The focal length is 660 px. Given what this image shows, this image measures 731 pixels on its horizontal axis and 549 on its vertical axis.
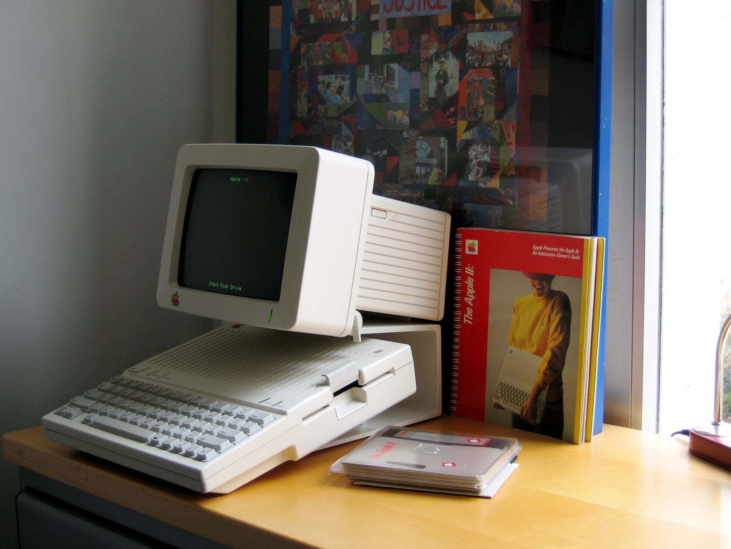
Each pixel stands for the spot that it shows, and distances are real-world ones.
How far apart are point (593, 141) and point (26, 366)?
1.07m

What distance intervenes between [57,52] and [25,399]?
63 cm

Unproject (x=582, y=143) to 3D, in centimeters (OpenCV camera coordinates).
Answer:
(35, -21, 108)

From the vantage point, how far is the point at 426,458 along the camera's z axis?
2.92ft

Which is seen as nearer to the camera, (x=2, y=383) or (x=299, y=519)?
(x=299, y=519)

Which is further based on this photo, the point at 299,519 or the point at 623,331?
the point at 623,331

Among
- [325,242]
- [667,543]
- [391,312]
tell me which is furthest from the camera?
[391,312]

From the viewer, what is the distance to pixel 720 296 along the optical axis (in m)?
1.11

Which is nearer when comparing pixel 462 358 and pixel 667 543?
pixel 667 543

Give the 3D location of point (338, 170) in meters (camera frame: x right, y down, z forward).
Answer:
(-0.04, -0.14, 0.91)

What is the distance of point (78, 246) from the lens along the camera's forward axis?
49.7 inches

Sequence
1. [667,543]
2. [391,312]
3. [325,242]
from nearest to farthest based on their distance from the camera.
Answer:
[667,543]
[325,242]
[391,312]

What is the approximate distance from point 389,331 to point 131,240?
23.9 inches

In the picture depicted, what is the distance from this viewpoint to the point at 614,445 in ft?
3.39

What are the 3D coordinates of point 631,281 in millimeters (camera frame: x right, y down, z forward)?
(451, 11, 1132)

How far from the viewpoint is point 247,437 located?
0.81m

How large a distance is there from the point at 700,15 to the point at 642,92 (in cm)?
15

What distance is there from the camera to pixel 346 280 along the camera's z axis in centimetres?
95

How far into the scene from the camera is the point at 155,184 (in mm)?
1398

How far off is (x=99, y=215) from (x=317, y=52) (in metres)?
0.55

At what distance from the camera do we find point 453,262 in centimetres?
124

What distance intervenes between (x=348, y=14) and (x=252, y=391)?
0.79 m

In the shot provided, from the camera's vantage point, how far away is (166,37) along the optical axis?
1.39 m
